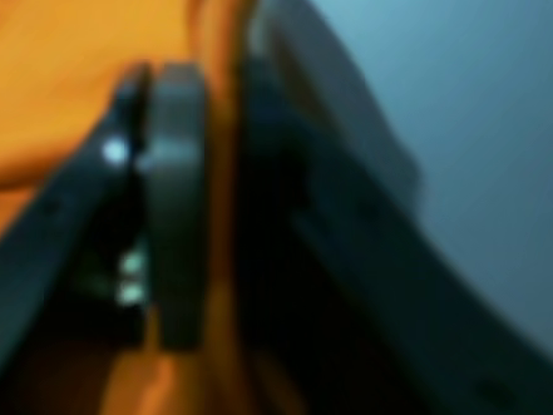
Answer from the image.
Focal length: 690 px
In the depth comparison of the spot at pixel (286, 63) and the spot at pixel (39, 237), the closer one is the spot at pixel (39, 237).
In the depth comparison of the spot at pixel (282, 36) and the spot at pixel (121, 164), the closer one is the spot at pixel (121, 164).
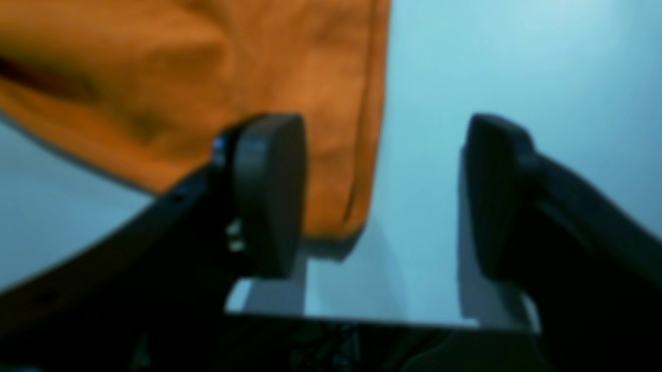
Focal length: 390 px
In the depth comparison of the spot at pixel (156, 127) and the spot at pixel (516, 87), the closer one is the spot at pixel (516, 87).
In the depth comparison of the spot at pixel (394, 123) and the spot at pixel (21, 150), the closer one is the spot at pixel (394, 123).
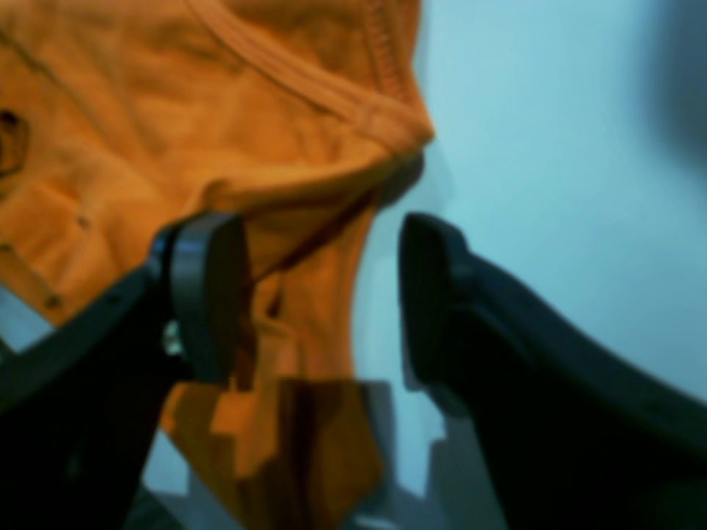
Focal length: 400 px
In the depth comparison of the spot at pixel (23, 338) and the spot at pixel (629, 65), the closer one is the spot at pixel (629, 65).
In the depth comparison of the spot at pixel (376, 151) and the spot at pixel (171, 460), the closer one is the spot at pixel (376, 151).
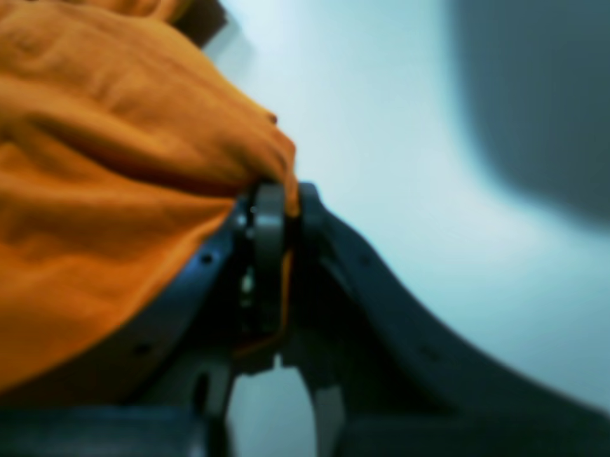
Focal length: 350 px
In the depth comparison of the spot at pixel (448, 298) and the spot at pixel (420, 26), the closer one is the spot at pixel (448, 298).
In the depth comparison of the spot at pixel (427, 331) and the spot at pixel (411, 239), the closer one is the spot at pixel (427, 331).
